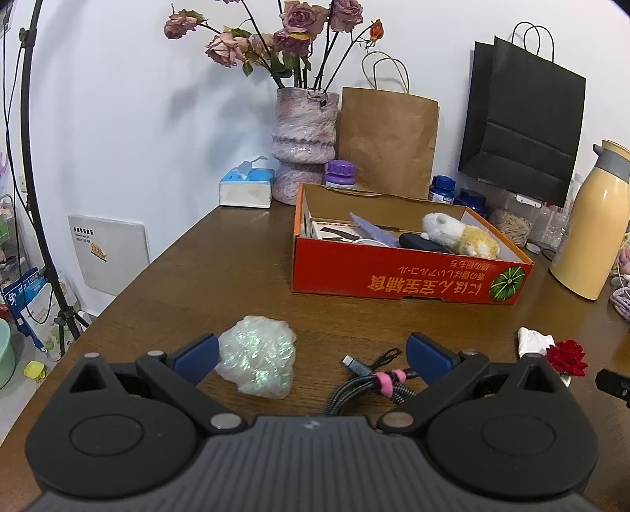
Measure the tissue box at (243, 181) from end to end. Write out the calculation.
Physical size ≈ 9.8 cm
Opposite edges: (220, 180), (271, 183)
Apparent size = √((271 - 220)² + (183 - 180)²) = 51 px
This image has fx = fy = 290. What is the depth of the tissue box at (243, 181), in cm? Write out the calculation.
Distance from the camera = focal length · physical size / apparent size = 290 · 9.8 / 51 = 55.7 cm
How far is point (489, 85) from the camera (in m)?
0.421
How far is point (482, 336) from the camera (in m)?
0.292
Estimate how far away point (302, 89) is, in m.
0.463
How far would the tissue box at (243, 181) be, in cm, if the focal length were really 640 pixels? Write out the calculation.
Distance from the camera = focal length · physical size / apparent size = 640 · 9.8 / 51 = 123.0 cm
